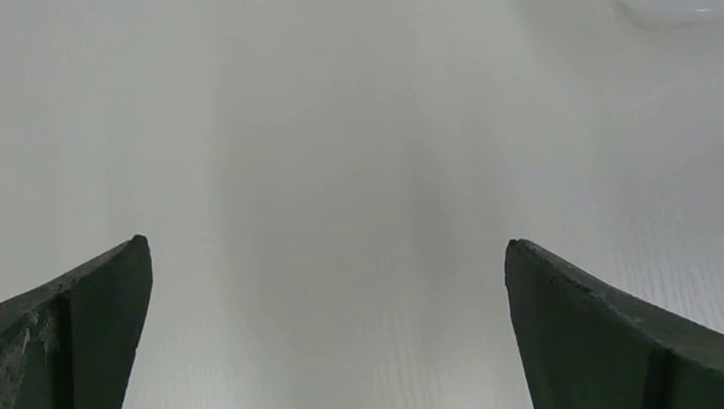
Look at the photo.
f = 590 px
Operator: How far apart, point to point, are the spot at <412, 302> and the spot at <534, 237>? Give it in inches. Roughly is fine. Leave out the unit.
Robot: 3
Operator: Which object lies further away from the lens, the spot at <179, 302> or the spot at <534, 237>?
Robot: spot at <179, 302>
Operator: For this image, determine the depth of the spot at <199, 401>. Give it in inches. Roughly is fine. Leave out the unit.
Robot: 13
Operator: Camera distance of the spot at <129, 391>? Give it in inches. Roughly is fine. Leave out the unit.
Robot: 14
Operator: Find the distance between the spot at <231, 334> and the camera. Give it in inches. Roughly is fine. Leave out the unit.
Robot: 13
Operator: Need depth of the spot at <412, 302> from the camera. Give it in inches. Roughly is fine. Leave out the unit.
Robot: 12
